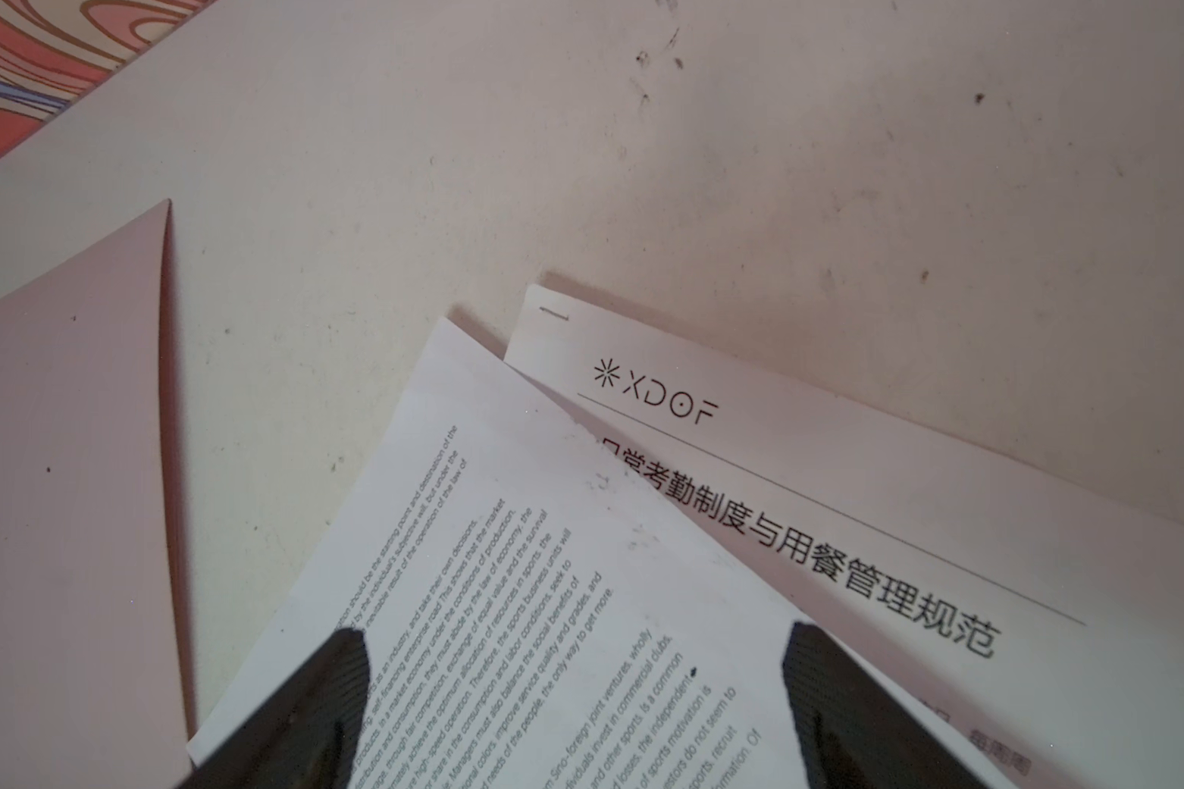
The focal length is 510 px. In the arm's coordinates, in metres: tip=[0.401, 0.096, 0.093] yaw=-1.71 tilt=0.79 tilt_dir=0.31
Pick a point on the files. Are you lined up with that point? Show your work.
Files: pixel (853, 463)
Spot straight below the gripper: (662, 582)
Gap right in the picture ≈ 0.059 m
Gap up in the picture ≈ 0.034 m
Picture right, in the arm's axes = (cos(yaw), sin(yaw)) = (cos(-1.71), sin(-1.71)) = (-0.139, -0.990)
Picture up, in the arm's axes = (-sin(yaw), cos(yaw)) = (0.990, -0.139)
Move = gap right × picture right + gap up × picture up = 0.059 × (-0.139, -0.990) + 0.034 × (0.990, -0.139) = (0.025, -0.063) m
Target = tip + move = (0.401, 0.096) + (0.025, -0.063) = (0.426, 0.033) m
Length of the move = √(0.025² + (-0.063)²) = 0.068 m
Lined up (within 0.02 m)? 0.068 ≥ 0.02, so no
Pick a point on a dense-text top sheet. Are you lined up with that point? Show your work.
Dense-text top sheet: pixel (539, 621)
Spot straight below the gripper: (662, 582)
Gap right in the picture ≈ -0.044 m
Gap up in the picture ≈ -0.014 m
Picture right, in the arm's axes = (cos(yaw), sin(yaw)) = (cos(-1.71), sin(-1.71)) = (-0.139, -0.990)
Picture up, in the arm's axes = (-sin(yaw), cos(yaw)) = (0.990, -0.139)
Move = gap right × picture right + gap up × picture up = -0.044 × (-0.139, -0.990) + (-0.014) × (0.990, -0.139) = (-0.008, 0.046) m
Target = tip + move = (0.401, 0.096) + (-0.008, 0.046) = (0.393, 0.142) m
Length of the move = √((-0.008)² + 0.046²) = 0.047 m
Lined up (within 0.02 m)? 0.047 ≥ 0.02, so no
